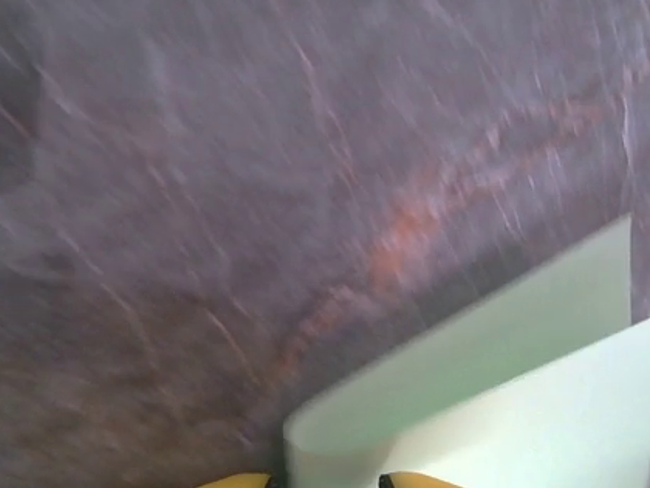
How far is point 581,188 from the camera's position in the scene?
0.399 ft

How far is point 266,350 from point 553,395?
0.074m

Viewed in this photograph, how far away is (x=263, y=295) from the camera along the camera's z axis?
85mm

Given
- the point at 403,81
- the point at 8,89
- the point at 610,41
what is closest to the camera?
the point at 8,89

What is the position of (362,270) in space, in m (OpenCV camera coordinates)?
(0.006, 0.004, 0.094)

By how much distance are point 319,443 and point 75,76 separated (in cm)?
6.4

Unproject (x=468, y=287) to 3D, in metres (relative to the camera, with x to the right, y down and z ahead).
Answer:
(0.025, 0.008, 0.109)

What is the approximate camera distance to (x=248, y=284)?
8.3 cm

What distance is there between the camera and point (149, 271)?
75 mm

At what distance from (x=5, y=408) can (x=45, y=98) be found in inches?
1.38

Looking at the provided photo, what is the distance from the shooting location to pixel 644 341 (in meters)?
0.148

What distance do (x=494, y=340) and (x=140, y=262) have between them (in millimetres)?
70

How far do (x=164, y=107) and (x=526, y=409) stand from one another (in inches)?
3.76

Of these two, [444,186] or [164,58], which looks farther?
[444,186]

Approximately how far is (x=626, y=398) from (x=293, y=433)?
9.8cm

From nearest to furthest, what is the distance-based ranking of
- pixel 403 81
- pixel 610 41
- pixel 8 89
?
pixel 8 89 → pixel 403 81 → pixel 610 41

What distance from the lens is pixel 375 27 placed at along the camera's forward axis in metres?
0.087

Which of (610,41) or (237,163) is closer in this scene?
(237,163)

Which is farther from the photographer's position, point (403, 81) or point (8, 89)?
point (403, 81)

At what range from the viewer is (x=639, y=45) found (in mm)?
123

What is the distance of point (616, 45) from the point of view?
0.119m

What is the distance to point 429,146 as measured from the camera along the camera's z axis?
9.7cm

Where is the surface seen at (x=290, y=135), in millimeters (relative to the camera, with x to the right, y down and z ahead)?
(-5, -14, 83)
